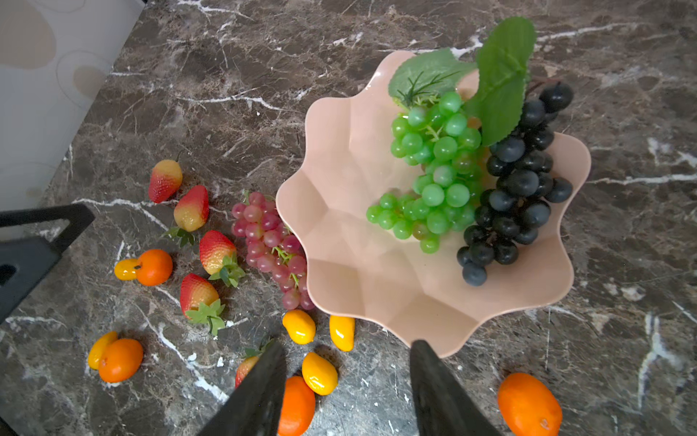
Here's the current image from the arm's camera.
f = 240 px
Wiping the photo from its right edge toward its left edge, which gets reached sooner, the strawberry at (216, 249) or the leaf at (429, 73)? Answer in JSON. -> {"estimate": "the leaf"}
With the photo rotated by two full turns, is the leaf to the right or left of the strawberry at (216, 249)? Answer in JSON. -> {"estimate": "right"}
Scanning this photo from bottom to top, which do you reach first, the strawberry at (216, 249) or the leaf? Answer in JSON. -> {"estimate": "the strawberry"}
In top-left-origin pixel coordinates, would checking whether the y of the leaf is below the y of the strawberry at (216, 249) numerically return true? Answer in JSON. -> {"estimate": "yes"}
